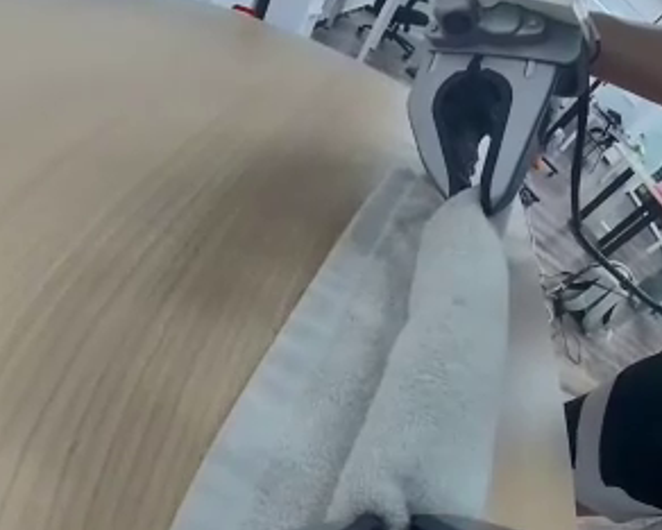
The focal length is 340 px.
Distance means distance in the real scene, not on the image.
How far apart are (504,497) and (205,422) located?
13.6cm

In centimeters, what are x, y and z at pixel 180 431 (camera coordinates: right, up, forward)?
(-5.3, -5.4, 10.5)

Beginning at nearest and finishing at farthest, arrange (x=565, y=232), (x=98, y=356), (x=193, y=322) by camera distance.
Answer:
(x=98, y=356) < (x=193, y=322) < (x=565, y=232)

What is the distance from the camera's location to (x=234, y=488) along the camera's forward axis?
3.78 inches

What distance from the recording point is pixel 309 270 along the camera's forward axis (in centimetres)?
17.0

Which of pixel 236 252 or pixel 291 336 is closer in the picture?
pixel 291 336

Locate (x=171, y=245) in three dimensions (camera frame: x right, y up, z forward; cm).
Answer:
(-7.2, 1.0, 15.5)

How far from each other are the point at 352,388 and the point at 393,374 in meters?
0.02

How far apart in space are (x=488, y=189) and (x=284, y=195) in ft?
0.40

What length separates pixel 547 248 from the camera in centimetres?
216.1

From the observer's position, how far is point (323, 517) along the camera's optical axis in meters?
0.10

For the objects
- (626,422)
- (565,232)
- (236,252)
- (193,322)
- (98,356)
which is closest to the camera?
(98,356)

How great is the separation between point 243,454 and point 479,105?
26.1cm

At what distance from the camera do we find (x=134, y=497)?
0.284 feet

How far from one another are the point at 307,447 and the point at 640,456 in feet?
1.25

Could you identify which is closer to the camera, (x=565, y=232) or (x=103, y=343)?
(x=103, y=343)

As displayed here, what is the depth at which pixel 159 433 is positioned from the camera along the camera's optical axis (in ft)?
0.34

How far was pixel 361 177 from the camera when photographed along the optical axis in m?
0.24

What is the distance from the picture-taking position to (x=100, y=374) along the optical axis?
109 millimetres

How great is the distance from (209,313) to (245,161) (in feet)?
0.35

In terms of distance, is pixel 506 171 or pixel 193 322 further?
pixel 506 171

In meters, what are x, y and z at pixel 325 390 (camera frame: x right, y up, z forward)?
(-0.003, -0.049, 0.129)

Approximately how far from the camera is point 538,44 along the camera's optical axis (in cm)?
17.9
